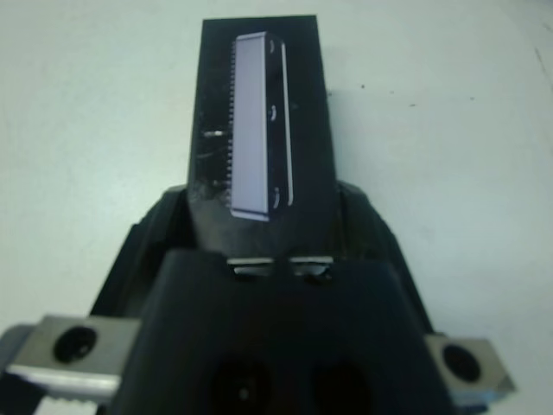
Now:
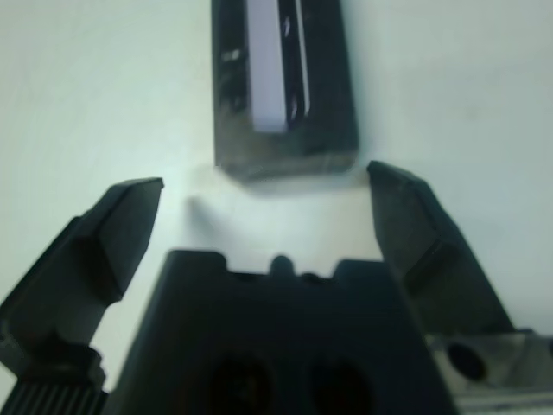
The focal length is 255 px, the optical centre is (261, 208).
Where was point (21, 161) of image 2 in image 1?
[52, 271]
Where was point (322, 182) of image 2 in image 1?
hidden
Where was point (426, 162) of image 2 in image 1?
hidden
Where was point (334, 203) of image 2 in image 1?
hidden
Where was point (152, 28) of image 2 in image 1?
[174, 161]
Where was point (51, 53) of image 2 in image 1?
[79, 170]
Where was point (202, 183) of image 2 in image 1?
hidden
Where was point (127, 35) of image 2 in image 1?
[151, 165]
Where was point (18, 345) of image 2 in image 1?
on the gripper
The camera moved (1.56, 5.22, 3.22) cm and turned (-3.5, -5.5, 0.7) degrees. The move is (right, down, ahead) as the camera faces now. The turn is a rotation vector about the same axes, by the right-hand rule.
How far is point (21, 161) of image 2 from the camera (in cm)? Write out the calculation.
In image 1: (52, 271)
Lens distortion: small
Corrected for the turn = (52, 271) rotated by (3.5, 5.5, -0.7) degrees = (93, 253)
Shift in y = 253 - 161 = 92 px
Pixels from centre = 253 - 208 = 45 px
Depth = (focal length · move down - pixels from centre · move ahead) / shift = (255 · 5.22 - 45 · 3.22) / 92 = (1331.1 - 144.9) / 92 = 1186.2 / 92 = 12.9 cm
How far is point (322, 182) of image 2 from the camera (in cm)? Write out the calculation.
In image 1: hidden, so can't triangulate
Depth by eye ≈ 10.1 cm
